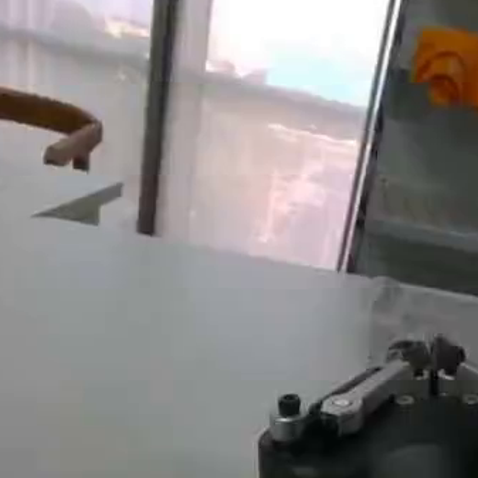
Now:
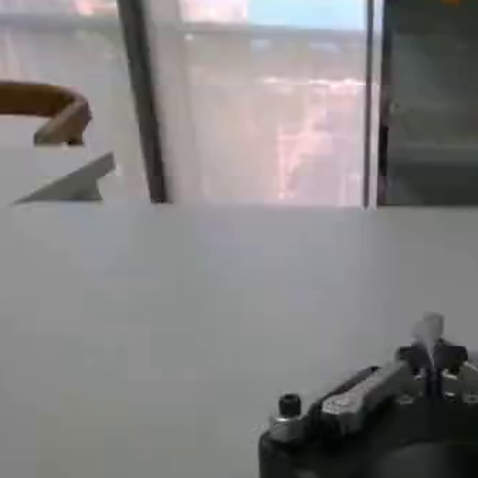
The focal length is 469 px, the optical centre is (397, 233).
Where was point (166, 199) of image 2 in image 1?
[155, 228]
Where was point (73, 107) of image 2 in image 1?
[88, 128]
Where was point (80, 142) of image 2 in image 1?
[85, 161]
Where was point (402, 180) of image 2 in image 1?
[375, 251]
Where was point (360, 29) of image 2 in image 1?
[364, 106]
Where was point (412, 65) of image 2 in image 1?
[403, 147]
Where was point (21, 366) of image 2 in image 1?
[29, 348]
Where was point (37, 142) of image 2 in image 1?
[47, 156]
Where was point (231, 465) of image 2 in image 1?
[174, 442]
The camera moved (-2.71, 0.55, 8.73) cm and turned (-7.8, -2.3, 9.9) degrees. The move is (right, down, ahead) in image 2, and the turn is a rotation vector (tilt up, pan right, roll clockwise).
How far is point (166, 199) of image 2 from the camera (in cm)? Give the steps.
In image 1: (155, 228)
Lens distortion: small
With the camera's turn undone = (155, 228) rotated by (7.8, 2.3, -9.9) degrees = (174, 204)
Parallax in x = 174 - 166 = 8 px, too small to triangulate
Depth by eye ≈ 157.0 cm
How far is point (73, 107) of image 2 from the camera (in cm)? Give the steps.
In image 1: (88, 128)
Lens distortion: small
With the camera's turn undone = (88, 128) rotated by (7.8, 2.3, -9.9) degrees = (86, 117)
Parallax in x = 86 - 73 = 13 px
Pixels from centre = 86 - 397 = -311 px
Depth = (focal length * move right - pixels from centre * move ahead) / parallax = (469 * (-2.71) - (-311) * 8.73) / 13 = (-1270.99 - (-2715.03)) / 13 = 1444.04 / 13 = 111.1 cm
